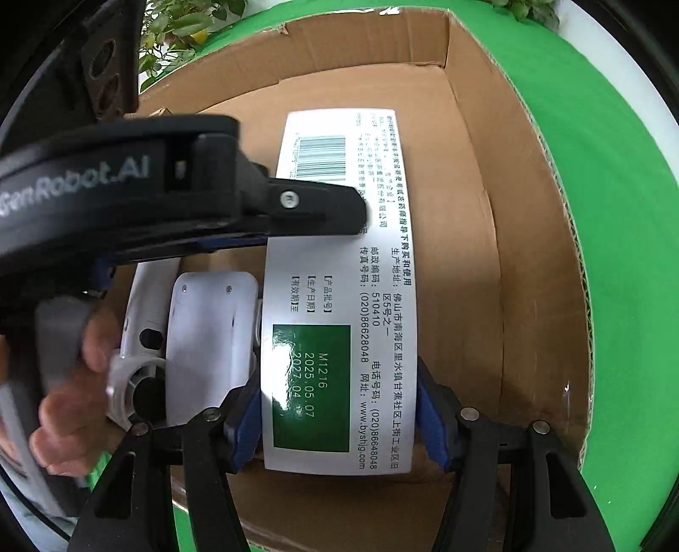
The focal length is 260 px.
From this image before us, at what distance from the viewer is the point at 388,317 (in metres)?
0.09

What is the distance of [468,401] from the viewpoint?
0.397 ft

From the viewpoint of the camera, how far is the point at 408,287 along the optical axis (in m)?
0.10

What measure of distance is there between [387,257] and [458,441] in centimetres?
6.9

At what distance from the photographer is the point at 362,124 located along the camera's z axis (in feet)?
0.37

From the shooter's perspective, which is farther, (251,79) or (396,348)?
(251,79)

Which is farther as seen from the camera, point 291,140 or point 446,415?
point 291,140

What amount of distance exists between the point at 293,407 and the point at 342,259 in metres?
0.06

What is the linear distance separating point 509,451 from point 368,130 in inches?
5.64

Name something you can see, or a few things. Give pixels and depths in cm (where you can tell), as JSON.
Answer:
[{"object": "green date panel", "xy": [312, 387], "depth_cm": 8.9}, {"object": "green cloth", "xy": [615, 212]}, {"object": "medicine box", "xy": [339, 276], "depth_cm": 9.5}]

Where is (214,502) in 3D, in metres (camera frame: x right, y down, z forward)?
(-0.027, 0.043, 0.037)

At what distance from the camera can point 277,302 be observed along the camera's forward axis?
95 mm

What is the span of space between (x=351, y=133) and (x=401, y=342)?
0.325 feet

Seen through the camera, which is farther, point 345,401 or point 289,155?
point 289,155

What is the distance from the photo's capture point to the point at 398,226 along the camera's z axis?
100 mm

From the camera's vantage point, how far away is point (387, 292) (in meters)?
0.09

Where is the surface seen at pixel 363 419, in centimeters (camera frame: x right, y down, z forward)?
(0.7, 4.4, 8.6)

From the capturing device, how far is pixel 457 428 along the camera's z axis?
6.5cm
